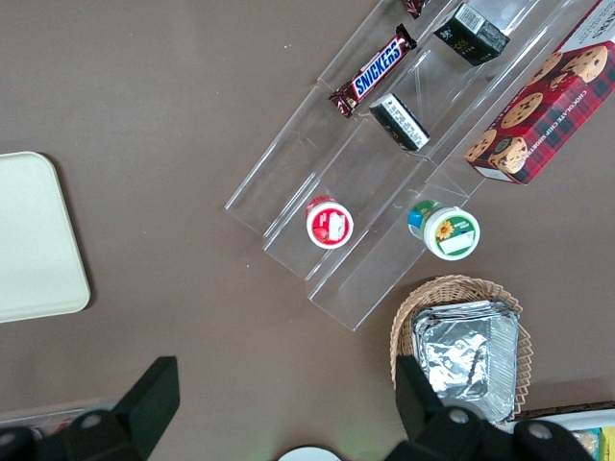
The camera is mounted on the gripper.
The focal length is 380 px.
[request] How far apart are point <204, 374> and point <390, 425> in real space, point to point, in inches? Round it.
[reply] Roughly 14 inches in a straight line.
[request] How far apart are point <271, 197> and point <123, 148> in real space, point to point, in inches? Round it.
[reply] Roughly 9 inches in a straight line.
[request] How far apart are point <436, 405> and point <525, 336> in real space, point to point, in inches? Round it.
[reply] Roughly 24 inches in a straight line.
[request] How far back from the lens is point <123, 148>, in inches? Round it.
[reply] Somewhere near 22 inches.
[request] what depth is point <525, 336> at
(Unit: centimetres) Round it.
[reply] Close to 62 centimetres.
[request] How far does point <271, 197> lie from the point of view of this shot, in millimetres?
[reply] 586 millimetres, roughly.
